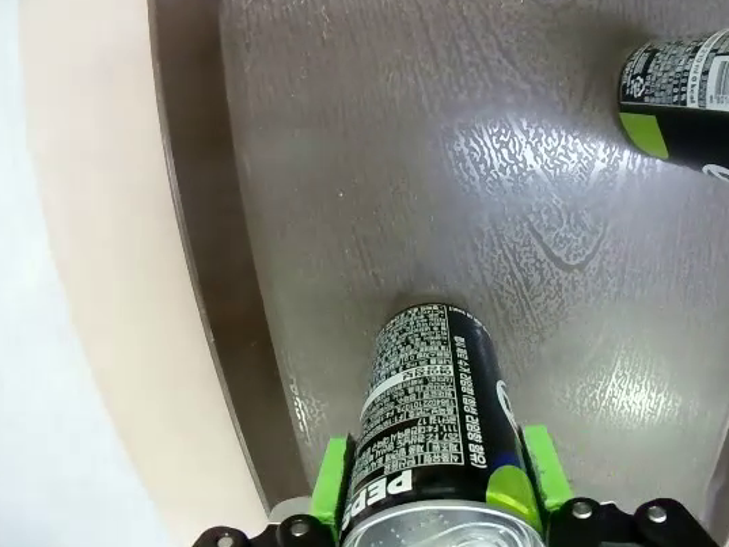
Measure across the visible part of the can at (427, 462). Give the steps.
Physical size ≈ 4.5 cm
Edge pixels: (353, 462), (526, 462)
Size in pixels = 526 − 353 = 173 px
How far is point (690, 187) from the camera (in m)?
0.19
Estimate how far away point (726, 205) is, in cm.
19.4
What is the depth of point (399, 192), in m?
0.18
